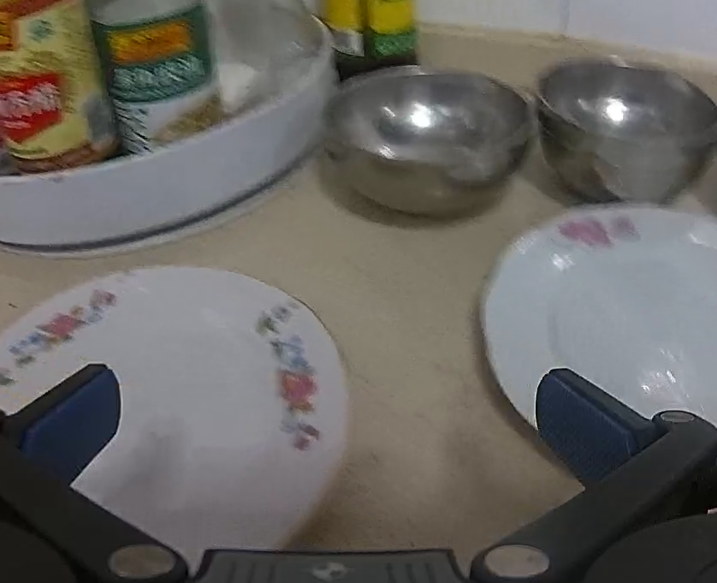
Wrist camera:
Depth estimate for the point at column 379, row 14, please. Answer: Roughly 40.3 cm
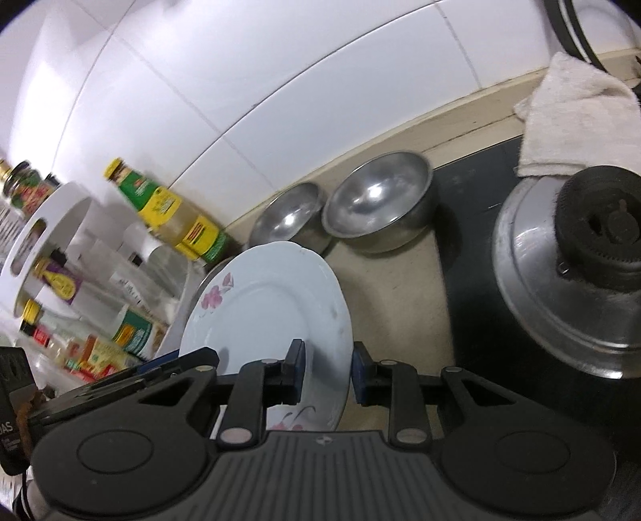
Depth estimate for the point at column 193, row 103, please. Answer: Roughly 32.3 cm
